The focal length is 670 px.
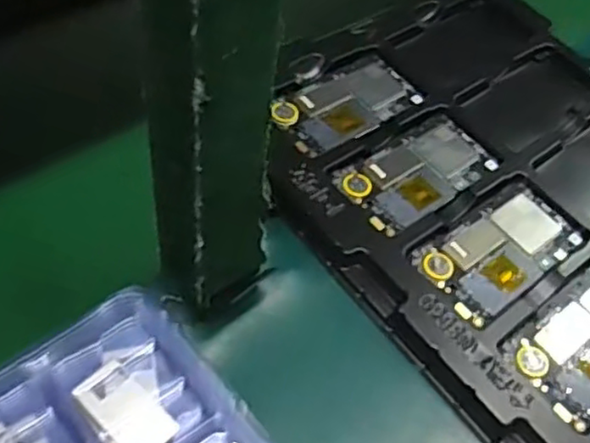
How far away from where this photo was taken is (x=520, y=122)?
0.539 metres

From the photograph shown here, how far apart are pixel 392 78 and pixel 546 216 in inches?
6.69

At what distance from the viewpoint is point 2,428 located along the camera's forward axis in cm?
28.1

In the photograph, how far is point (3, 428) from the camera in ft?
0.920

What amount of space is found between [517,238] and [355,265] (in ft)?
0.397

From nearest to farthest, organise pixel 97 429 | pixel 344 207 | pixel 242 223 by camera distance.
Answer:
pixel 97 429, pixel 242 223, pixel 344 207

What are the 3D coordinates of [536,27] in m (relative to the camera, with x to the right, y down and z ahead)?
(0.224, -0.180, 0.601)

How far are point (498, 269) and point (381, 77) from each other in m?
0.194

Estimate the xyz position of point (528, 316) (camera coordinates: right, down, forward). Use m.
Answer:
(0.153, 0.062, 0.433)

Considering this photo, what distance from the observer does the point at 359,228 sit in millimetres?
451

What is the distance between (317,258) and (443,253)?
8.6 cm

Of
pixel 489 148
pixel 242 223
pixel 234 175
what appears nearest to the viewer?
pixel 234 175

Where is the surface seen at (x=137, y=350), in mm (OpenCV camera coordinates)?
(-69, 56, 303)

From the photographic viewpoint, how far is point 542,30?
0.600 meters

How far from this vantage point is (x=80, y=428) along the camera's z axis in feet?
0.928

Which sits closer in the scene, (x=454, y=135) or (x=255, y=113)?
(x=255, y=113)

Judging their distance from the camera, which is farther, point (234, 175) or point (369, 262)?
point (369, 262)

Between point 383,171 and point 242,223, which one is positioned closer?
point 242,223

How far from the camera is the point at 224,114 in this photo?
0.281 metres

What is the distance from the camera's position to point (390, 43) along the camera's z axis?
0.572 metres

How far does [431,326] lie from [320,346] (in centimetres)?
7.0

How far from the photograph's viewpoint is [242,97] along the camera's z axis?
0.280 metres

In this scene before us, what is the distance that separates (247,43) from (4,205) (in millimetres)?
338
